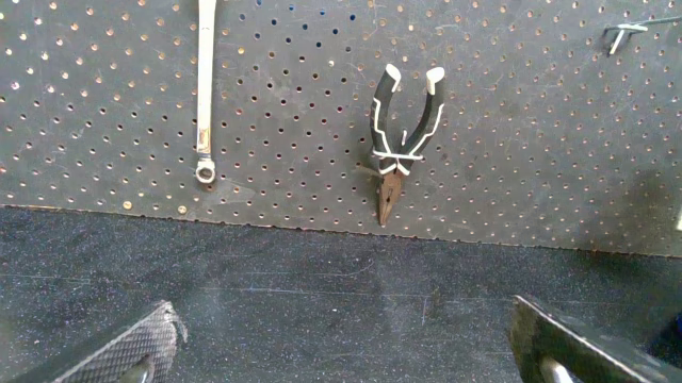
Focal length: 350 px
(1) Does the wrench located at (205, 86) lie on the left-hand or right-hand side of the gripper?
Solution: left
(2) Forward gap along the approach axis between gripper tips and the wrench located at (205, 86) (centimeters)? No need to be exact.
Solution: 24
